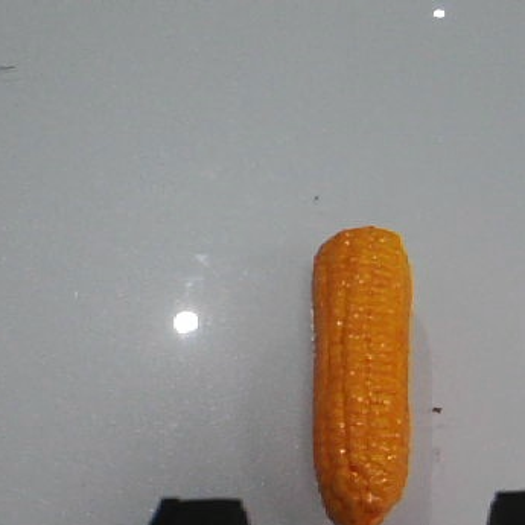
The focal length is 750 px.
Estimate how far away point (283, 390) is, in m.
0.335
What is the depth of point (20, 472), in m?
0.314
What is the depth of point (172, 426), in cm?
32.6
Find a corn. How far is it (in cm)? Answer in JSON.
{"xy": [361, 280], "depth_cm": 31.0}
